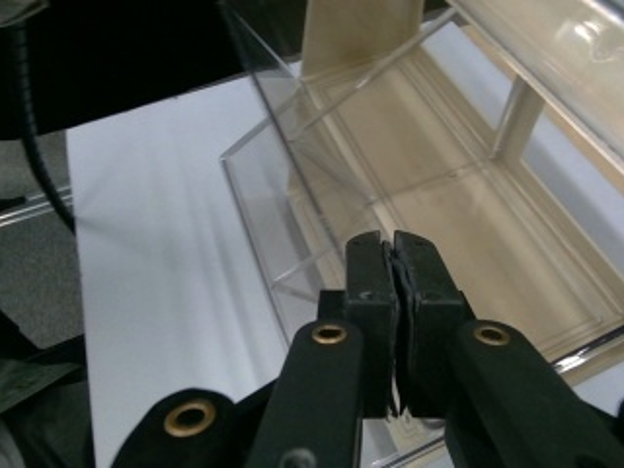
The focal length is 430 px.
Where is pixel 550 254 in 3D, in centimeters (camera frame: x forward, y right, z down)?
(22.4, 13.2, 1.1)

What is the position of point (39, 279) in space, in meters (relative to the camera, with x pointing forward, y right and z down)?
(1.247, -0.763, 0.129)

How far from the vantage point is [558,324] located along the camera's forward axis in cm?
20.3

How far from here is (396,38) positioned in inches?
13.02

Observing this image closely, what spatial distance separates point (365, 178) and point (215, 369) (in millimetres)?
200

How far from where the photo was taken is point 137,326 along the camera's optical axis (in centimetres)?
37.7

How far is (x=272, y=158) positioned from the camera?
0.375 m

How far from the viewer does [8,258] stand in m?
1.301

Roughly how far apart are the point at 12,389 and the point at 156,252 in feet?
0.772

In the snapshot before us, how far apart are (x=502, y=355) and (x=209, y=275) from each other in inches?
14.03

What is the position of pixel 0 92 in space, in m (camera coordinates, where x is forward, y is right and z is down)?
(1.192, -0.830, -0.379)

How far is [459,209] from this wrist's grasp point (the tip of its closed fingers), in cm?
15.4

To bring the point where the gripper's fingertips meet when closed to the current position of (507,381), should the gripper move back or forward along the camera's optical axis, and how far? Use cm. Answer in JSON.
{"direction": "back", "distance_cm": 5.7}

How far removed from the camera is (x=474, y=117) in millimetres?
279

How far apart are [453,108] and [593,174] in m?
0.223

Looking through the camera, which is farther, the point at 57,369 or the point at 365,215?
the point at 57,369

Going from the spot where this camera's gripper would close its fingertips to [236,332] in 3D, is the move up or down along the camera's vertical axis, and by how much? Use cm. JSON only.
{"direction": "down", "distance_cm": 7.7}

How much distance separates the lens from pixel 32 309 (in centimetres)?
119.9

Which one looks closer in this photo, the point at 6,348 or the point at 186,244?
the point at 186,244

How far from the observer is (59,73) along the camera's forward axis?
1048mm

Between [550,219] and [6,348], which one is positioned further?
[6,348]

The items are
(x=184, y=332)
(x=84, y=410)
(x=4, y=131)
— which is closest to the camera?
(x=184, y=332)

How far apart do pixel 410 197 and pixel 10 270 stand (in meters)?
1.384

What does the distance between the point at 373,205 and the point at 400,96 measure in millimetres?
99

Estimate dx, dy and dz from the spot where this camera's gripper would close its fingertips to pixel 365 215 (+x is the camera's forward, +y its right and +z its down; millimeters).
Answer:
(140, 15, -18)

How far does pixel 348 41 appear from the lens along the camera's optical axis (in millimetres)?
322

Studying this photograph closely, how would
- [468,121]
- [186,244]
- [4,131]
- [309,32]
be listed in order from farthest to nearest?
[4,131], [186,244], [309,32], [468,121]
